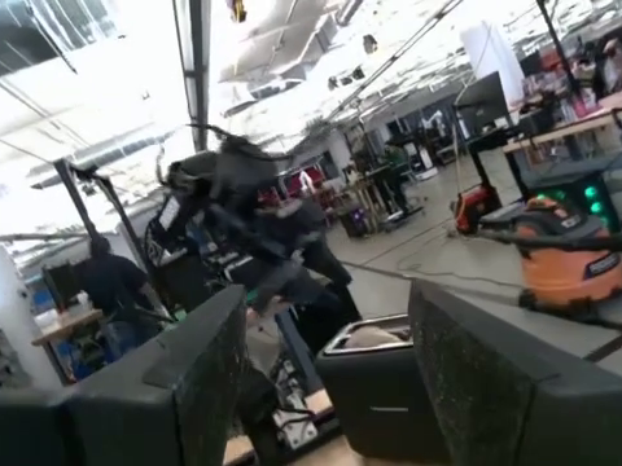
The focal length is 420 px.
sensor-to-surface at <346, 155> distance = 6.09 m.
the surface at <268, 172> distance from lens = 0.47 m.
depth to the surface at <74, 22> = 2.67 m.
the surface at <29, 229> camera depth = 4.93 m.
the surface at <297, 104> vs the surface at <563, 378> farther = The surface at <297, 104>.
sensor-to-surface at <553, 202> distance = 2.69 m.
